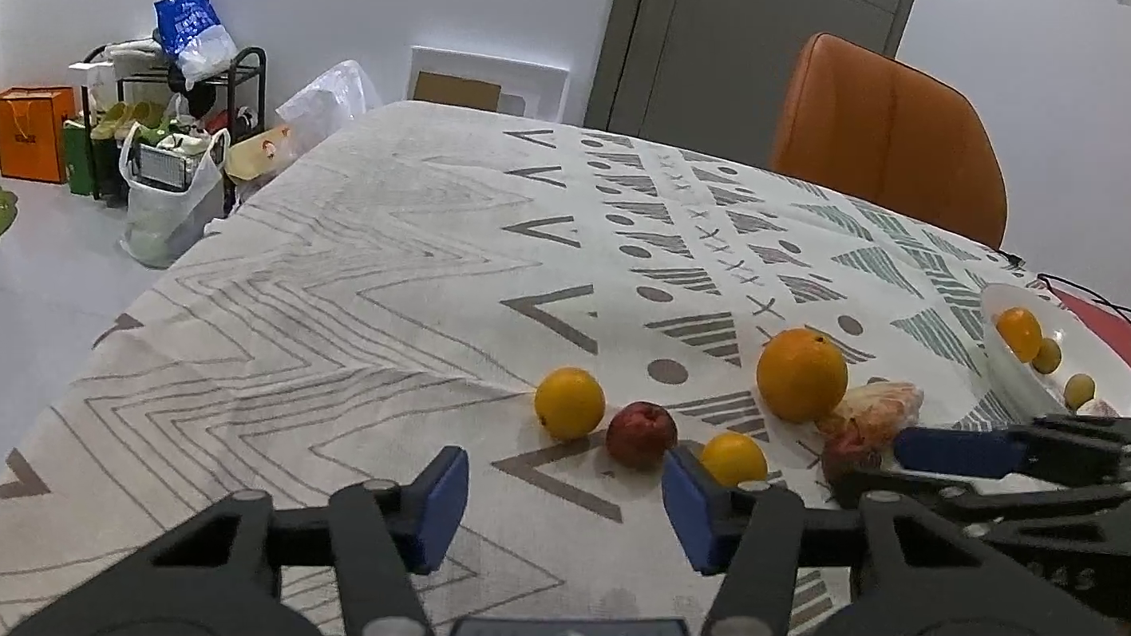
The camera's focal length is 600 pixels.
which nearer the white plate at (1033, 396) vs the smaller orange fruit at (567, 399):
the smaller orange fruit
